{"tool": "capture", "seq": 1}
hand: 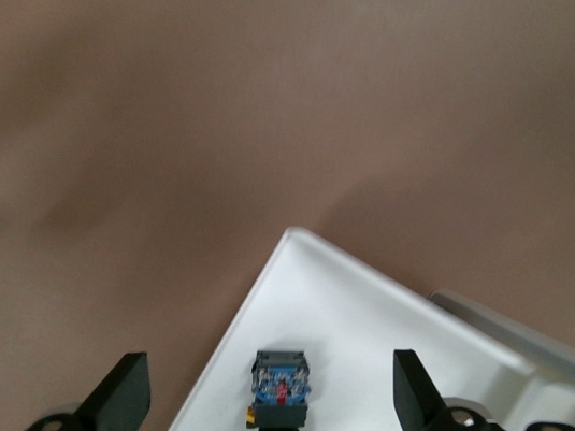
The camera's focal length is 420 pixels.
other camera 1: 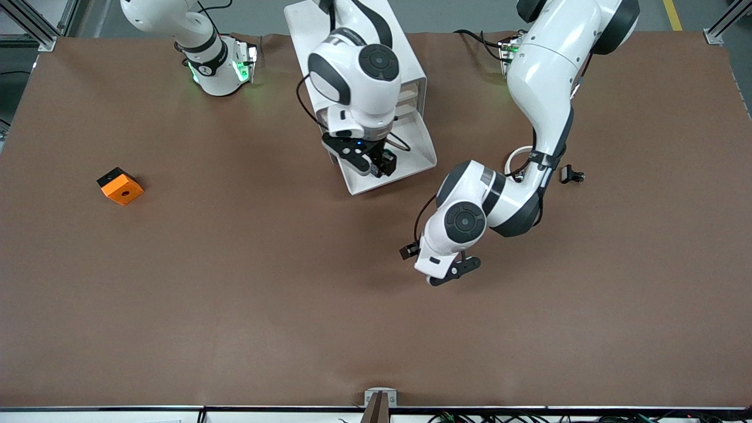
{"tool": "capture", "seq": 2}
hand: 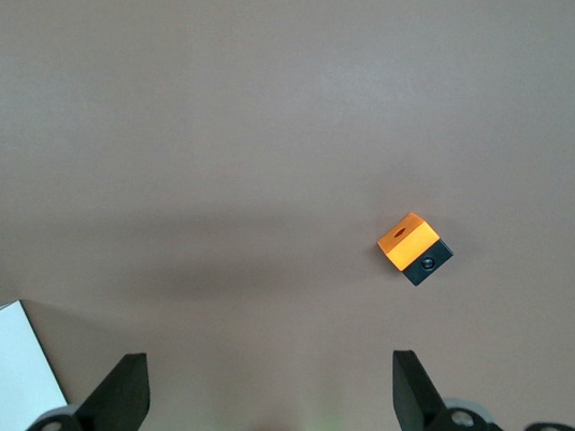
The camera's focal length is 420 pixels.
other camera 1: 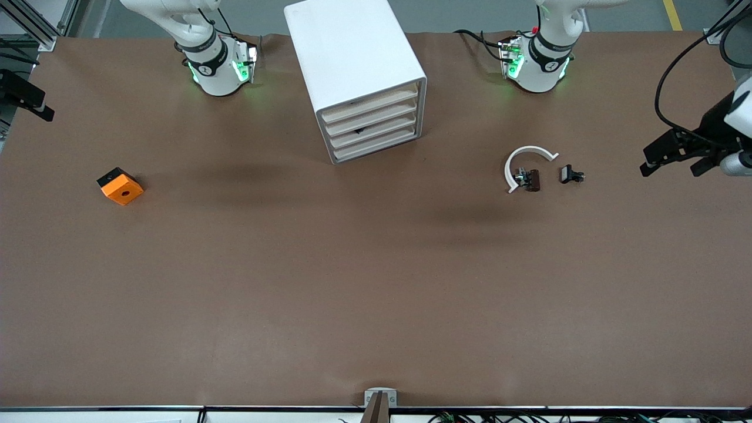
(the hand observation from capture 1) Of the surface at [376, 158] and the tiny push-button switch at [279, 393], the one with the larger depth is the surface at [376, 158].
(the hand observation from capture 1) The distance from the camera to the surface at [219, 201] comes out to 35 cm.
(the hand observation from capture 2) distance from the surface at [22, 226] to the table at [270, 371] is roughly 46 cm
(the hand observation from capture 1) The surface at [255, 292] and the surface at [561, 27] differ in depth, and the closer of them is the surface at [255, 292].
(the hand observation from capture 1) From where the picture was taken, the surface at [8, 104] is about 34 cm away.
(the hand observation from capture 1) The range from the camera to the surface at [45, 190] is 34 cm.
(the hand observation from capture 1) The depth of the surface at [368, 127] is 36 cm.
